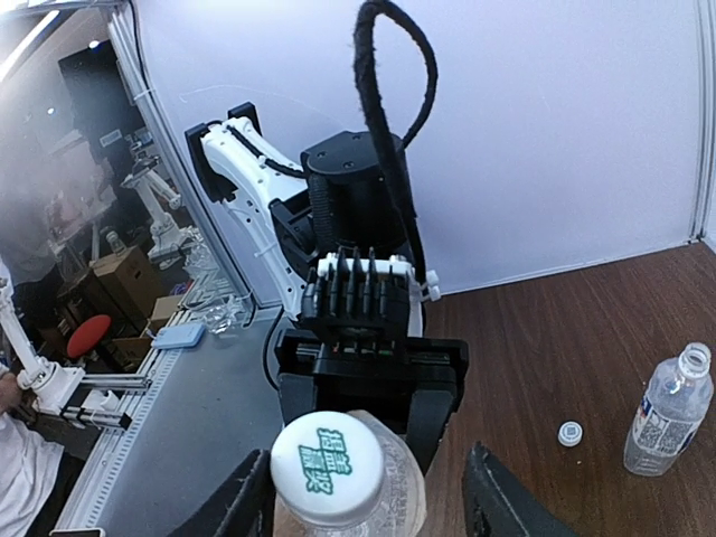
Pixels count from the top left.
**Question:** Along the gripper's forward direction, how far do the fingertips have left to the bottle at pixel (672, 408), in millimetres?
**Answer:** about 111 millimetres

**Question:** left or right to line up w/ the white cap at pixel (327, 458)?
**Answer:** left

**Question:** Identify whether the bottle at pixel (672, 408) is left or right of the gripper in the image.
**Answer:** right

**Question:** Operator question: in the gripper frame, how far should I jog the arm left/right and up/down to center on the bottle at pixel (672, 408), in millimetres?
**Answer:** 276 millimetres to the right and 128 millimetres down

